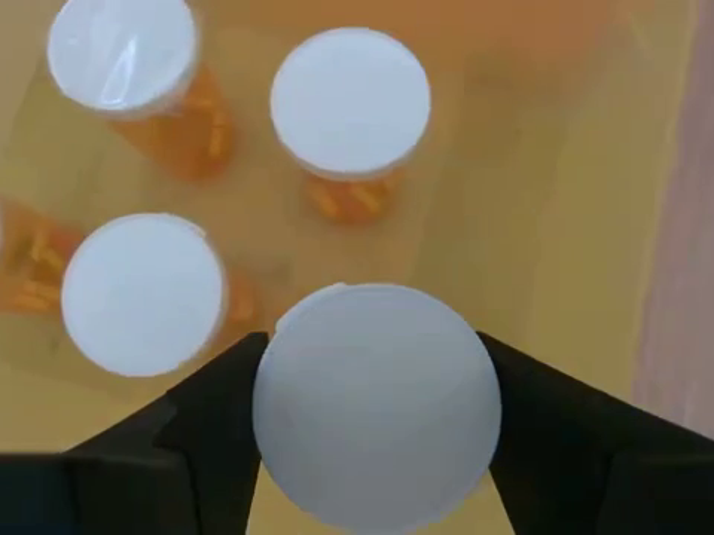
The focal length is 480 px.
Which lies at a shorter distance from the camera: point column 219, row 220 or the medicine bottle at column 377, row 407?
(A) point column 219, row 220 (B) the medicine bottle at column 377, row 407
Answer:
B
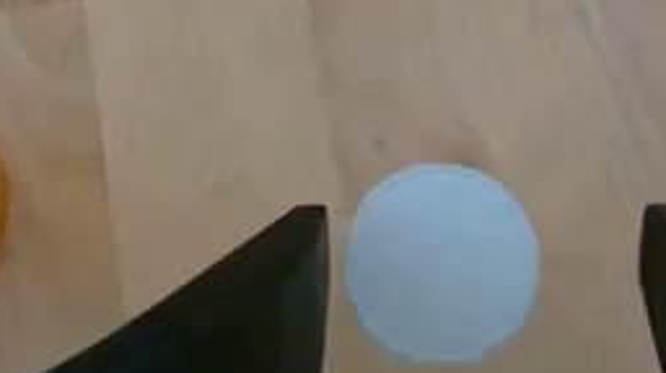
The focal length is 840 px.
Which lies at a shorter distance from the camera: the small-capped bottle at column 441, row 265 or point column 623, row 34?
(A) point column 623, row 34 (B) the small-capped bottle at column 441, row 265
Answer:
B
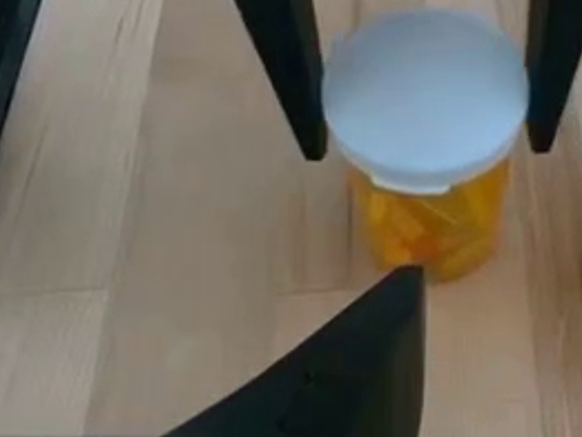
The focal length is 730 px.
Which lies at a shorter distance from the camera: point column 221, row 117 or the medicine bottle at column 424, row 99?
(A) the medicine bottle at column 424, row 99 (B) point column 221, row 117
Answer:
A
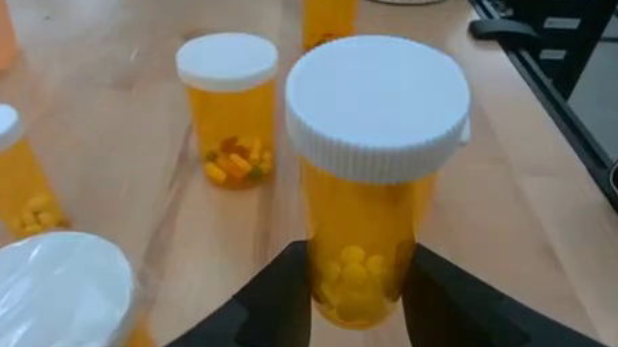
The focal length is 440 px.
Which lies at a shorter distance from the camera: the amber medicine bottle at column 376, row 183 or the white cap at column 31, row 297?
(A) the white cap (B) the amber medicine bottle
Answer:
B
